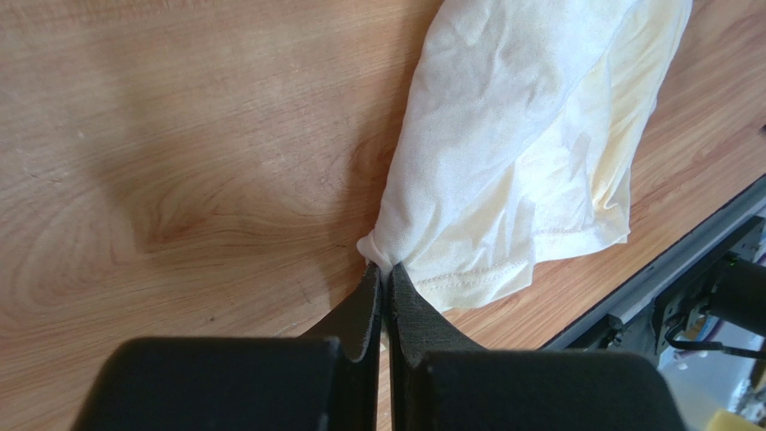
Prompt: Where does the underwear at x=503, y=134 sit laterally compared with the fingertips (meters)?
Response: 0.046 meters to the right

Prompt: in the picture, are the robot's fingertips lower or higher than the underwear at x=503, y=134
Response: lower

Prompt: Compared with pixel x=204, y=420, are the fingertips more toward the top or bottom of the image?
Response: top

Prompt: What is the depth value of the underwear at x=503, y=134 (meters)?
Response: 0.155 meters

